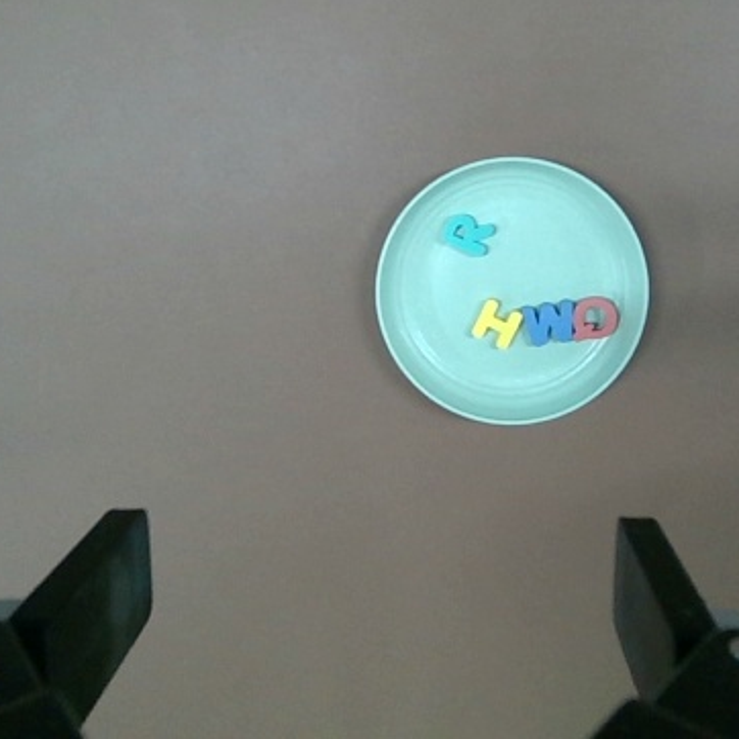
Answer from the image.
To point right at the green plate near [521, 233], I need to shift 7.5 centimeters to the right and 4.2 centimeters up.
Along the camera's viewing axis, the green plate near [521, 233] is 59.8 centimeters out.
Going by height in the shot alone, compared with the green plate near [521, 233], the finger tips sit lower.
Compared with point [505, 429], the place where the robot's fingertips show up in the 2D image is lower.
